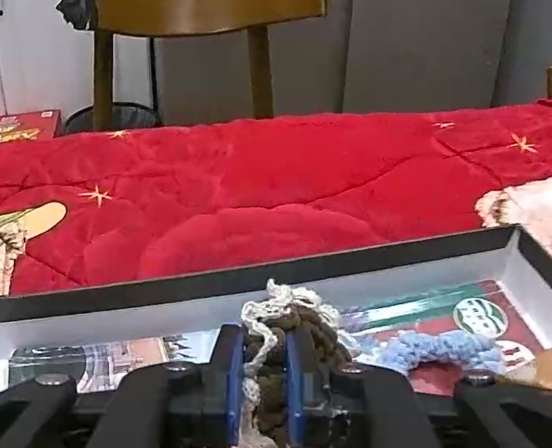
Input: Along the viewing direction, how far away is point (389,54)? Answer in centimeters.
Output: 137.5cm.
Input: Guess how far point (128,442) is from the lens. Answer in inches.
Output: 3.0in.
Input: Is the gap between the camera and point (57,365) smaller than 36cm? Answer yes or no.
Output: Yes.
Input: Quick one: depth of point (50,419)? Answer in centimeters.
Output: 8.5cm.
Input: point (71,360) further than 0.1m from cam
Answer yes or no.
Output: Yes.
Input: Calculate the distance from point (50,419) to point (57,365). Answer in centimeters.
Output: 18.2cm.
